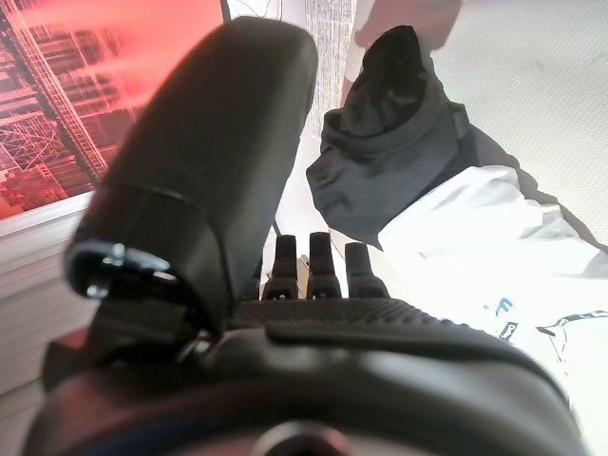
**does the spot at pixel x=527, y=325 sit further than 60 cm away from the lens
(A) No
(B) Yes**
(A)

**does the spot at pixel x=344, y=198 sit further than 60 cm away from the lens
(A) No
(B) Yes**
(A)

**does the spot at pixel x=323, y=176 sit further than 50 cm away from the lens
(A) No
(B) Yes**
(A)

